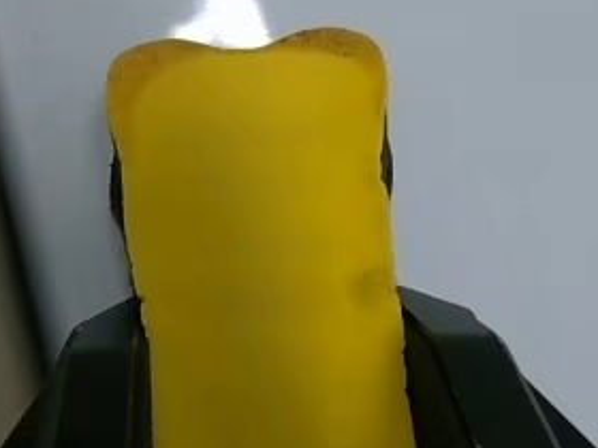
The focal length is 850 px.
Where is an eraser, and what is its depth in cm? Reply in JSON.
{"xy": [270, 359], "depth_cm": 8.1}
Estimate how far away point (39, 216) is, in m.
0.114
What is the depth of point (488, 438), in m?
0.069
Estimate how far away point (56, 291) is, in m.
0.111
